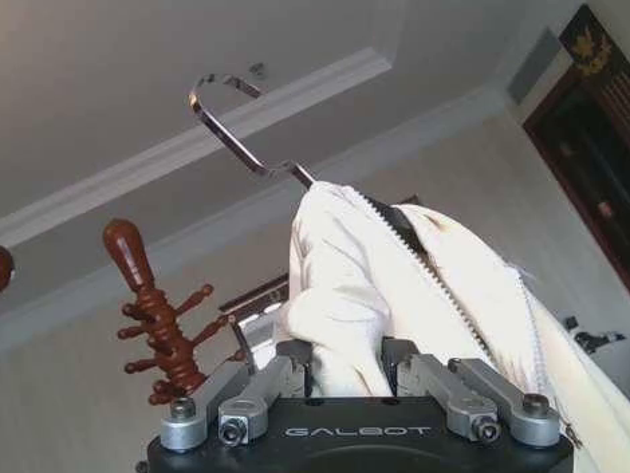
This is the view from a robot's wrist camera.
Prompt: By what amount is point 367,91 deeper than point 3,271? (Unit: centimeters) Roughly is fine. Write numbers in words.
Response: Two hundred seventy-six centimetres.

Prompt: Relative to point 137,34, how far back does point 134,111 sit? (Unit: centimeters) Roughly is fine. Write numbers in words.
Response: Forty-two centimetres.

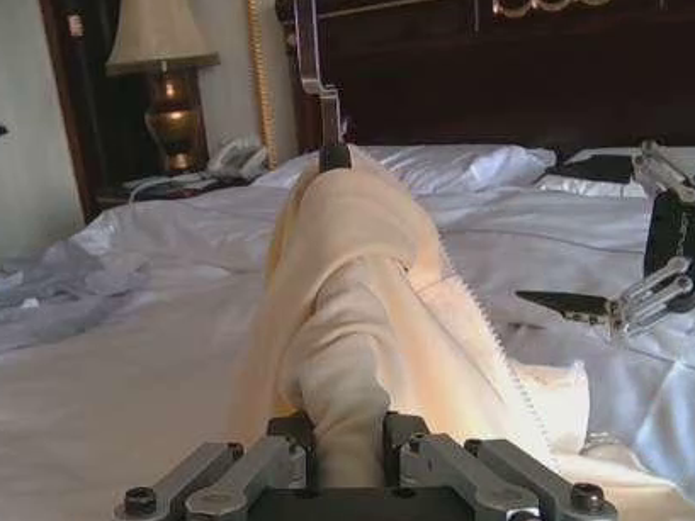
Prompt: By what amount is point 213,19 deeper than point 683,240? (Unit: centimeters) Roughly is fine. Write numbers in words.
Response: Two hundred nineteen centimetres.

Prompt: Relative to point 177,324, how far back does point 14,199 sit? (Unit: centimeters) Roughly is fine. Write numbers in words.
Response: Two hundred forty centimetres.

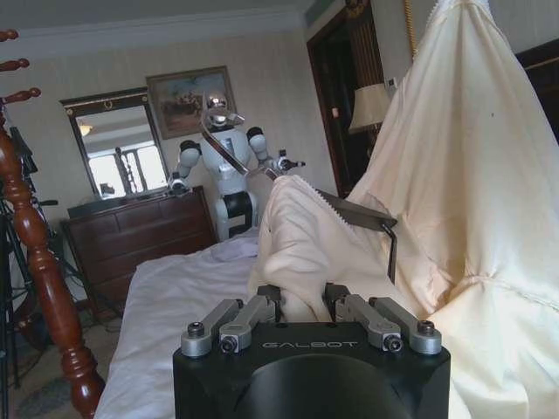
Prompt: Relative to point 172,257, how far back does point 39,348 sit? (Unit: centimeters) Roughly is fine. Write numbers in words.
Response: Ninety-four centimetres.

